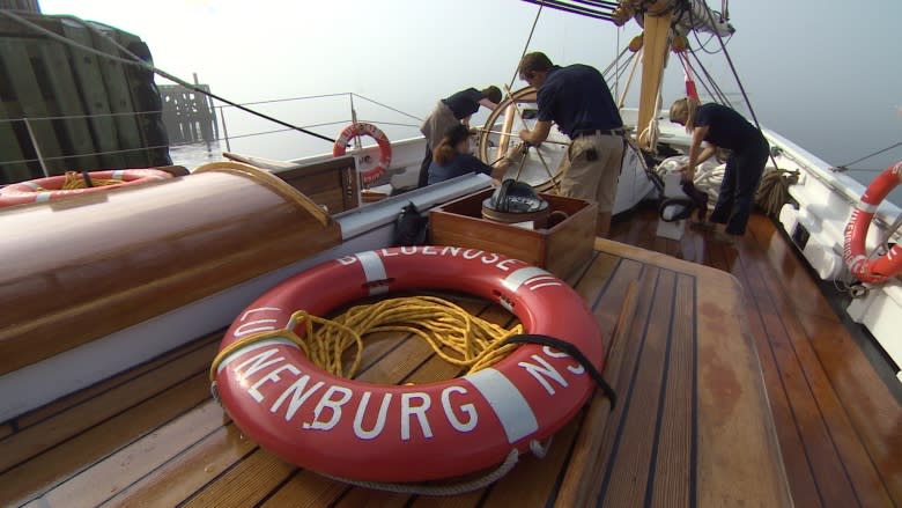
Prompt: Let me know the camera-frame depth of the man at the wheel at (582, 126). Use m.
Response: 3.50

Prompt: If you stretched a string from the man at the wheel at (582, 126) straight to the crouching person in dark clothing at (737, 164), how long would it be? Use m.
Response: 1.66

